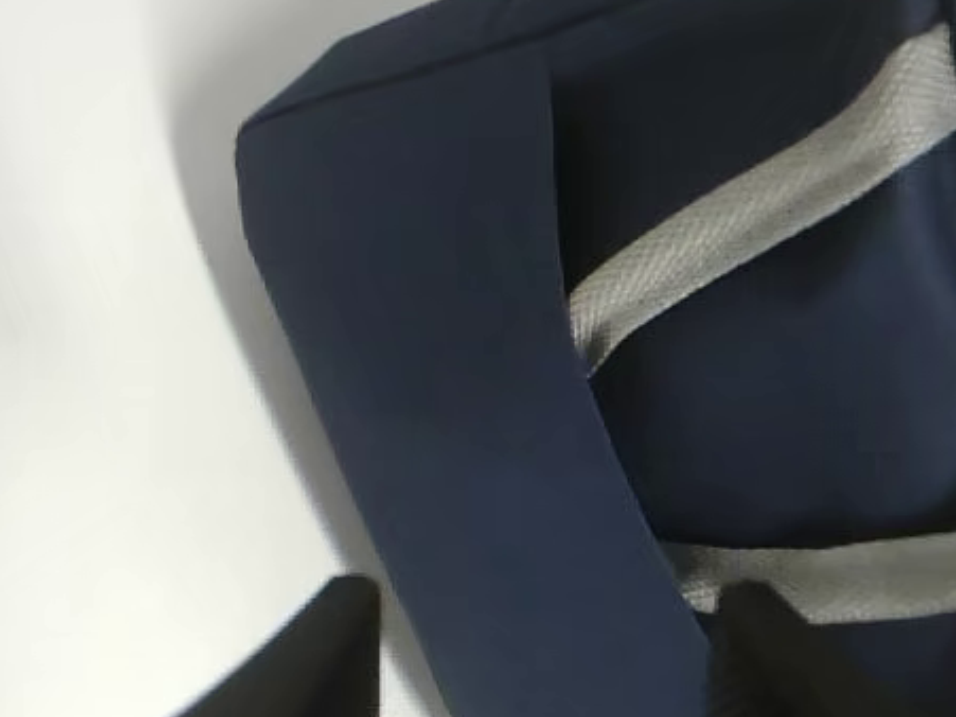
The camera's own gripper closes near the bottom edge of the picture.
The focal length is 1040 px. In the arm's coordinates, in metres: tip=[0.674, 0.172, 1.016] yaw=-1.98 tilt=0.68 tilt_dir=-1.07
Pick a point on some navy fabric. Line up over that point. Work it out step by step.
Navy fabric: pixel (925, 368)
Where the gripper would land: (190, 605)
Offset right in the image ~ 0.085 m
Offset up in the image ~ 0.049 m
Image right, in the arm's axes = (cos(yaw), sin(yaw)) = (cos(-1.98), sin(-1.98)) = (-0.398, -0.917)
Image up, in the arm's axes = (-sin(yaw), cos(yaw)) = (0.917, -0.398)
Move = offset right * image right + offset up * image up = 0.085 * (-0.398, -0.917) + 0.049 * (0.917, -0.398) = (0.011, -0.097) m
New position = tip + move = (0.674, 0.172) + (0.011, -0.097) = (0.685, 0.075) m
Distance to move = sqrt(0.011**2 + (-0.097)**2) = 0.098 m
Lined up before moving (within 0.02 m)? 0.098 >= 0.02, so no
